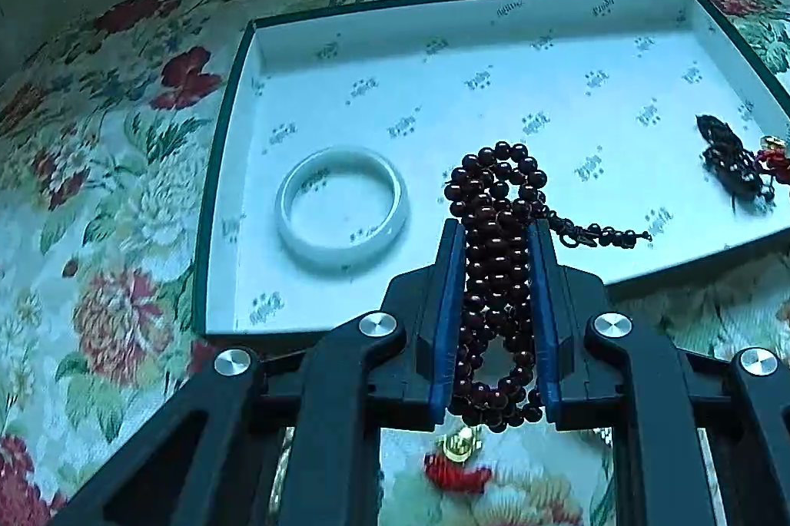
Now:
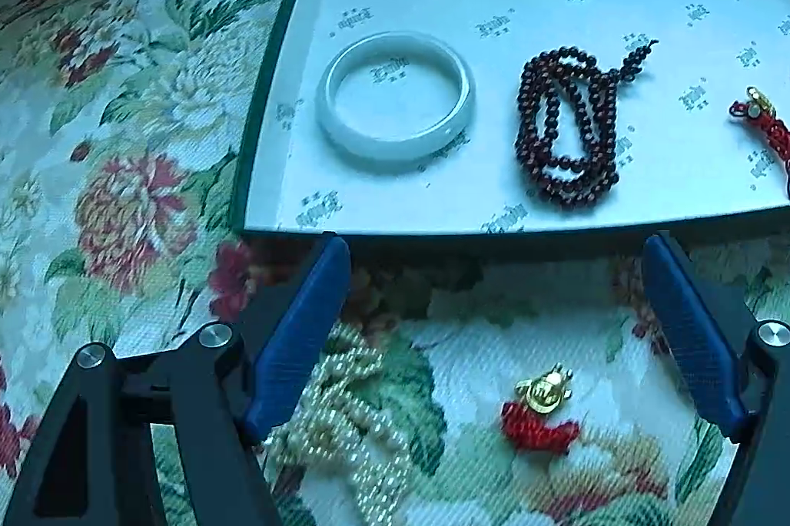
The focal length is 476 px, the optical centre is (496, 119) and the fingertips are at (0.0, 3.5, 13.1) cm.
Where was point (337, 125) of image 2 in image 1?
[294, 236]
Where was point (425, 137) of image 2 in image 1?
[372, 239]
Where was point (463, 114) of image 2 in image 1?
[399, 214]
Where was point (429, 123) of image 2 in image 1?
[373, 226]
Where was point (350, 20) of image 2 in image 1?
[279, 136]
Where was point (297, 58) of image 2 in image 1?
[237, 177]
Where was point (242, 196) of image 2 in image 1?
[200, 304]
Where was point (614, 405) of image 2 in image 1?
[523, 452]
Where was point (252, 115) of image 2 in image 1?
[201, 232]
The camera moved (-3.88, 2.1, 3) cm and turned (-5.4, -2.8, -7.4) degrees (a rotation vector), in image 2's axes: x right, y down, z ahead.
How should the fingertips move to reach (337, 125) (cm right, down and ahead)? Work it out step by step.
Same point in image 1: (294, 236)
Lens distortion: too large to triangulate
Depth: about 18.8 cm
Right of the camera: about -6.6 cm
Down from the camera: about 0.3 cm
From the fingertips = (right, down, depth) - fingertips = (-6.6, 0.3, 18.8) - (0.0, 3.5, 13.1) = (-6.6, -3.2, 5.7) cm
Between the fingers? no
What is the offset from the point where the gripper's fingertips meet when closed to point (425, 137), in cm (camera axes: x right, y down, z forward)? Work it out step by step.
Same point in image 1: (372, 239)
Lens distortion: too large to triangulate
Depth: about 18.8 cm
Right of the camera = (x - centre x) * depth / focal length = (425 - 496) * 18.8 / 476 = -2.8 cm
Down from the camera = (y - centre y) * depth / focal length = (137 - 119) * 18.8 / 476 = 0.7 cm
From the fingertips = (right, down, depth) - fingertips = (-2.8, 0.7, 18.8) - (0.0, 3.5, 13.1) = (-2.8, -2.8, 5.7) cm
Between the fingers? no
